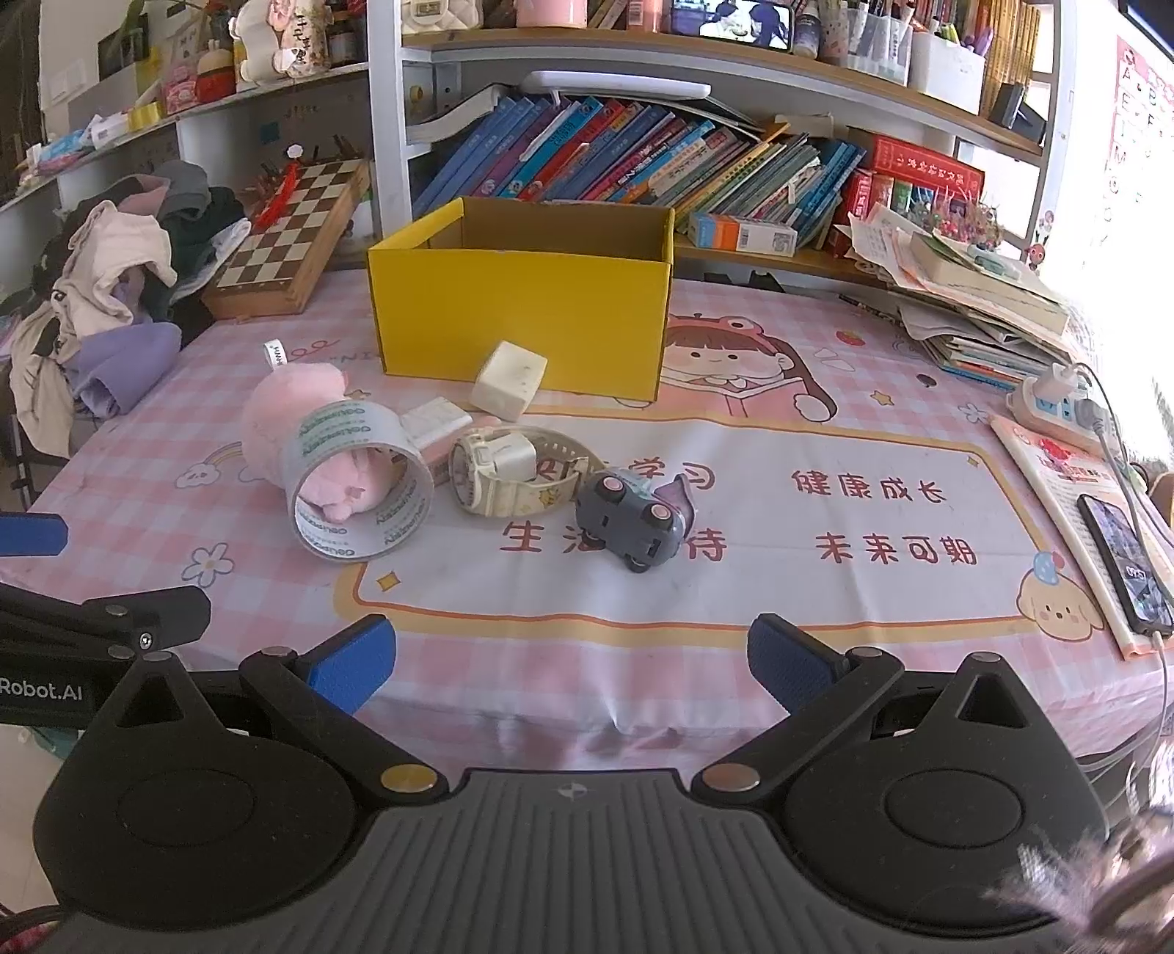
The tape roll is placed, relative to the toy car, to the left in this shot.
direction to move the plush toy to reach the small white block @ (510, 456), left or right: right
In the photo, the cream cube @ (508, 380) appears, relative to the plush toy, more to the right.
The tape roll is the target; the vertical direction the yellow box @ (521, 323) needs to travel in the image is down.
Left/right direction to push the yellow box @ (521, 323) to the plush toy: left.
